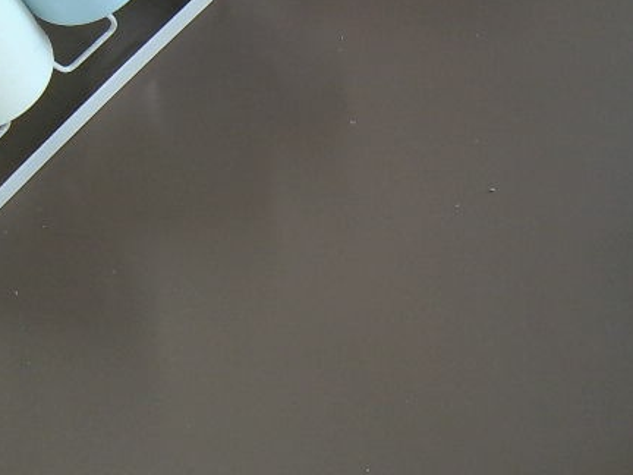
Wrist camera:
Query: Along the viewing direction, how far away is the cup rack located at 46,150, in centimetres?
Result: around 41.4 cm
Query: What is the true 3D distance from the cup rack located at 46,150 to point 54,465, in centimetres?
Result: around 18.4 cm
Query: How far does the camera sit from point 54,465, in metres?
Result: around 0.393 m
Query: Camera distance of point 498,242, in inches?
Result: around 15.1 in
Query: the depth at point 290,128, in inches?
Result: around 16.1 in
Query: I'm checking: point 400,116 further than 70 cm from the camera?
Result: no
